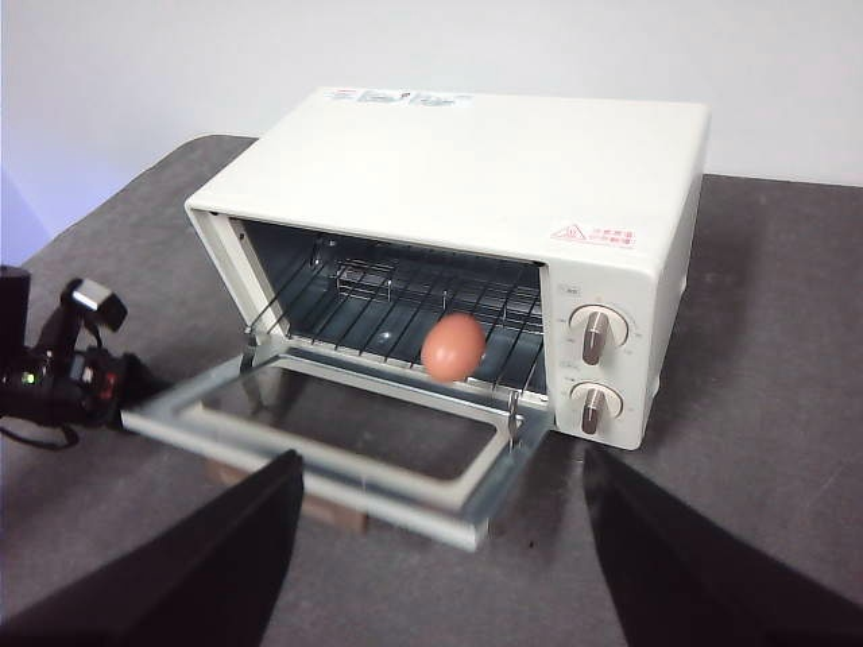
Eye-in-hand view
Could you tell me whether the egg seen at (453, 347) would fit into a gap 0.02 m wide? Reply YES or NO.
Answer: NO
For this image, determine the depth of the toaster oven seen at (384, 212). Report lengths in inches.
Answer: 16.6
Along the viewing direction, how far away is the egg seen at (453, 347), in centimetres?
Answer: 46.6
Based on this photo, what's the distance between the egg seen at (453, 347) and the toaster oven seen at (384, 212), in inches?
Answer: 4.6
